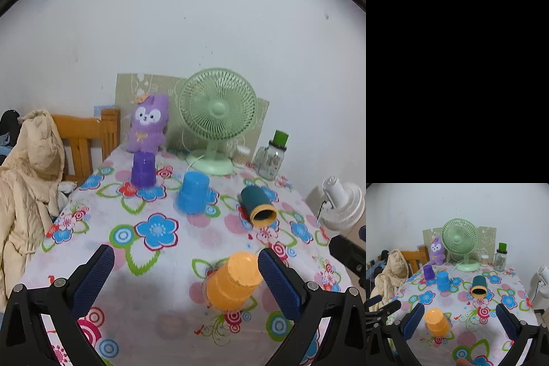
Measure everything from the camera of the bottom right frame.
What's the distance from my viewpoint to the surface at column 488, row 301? around 33.5 cm
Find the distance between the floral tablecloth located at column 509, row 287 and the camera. around 39.4 cm
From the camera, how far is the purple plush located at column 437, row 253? around 62.7 cm
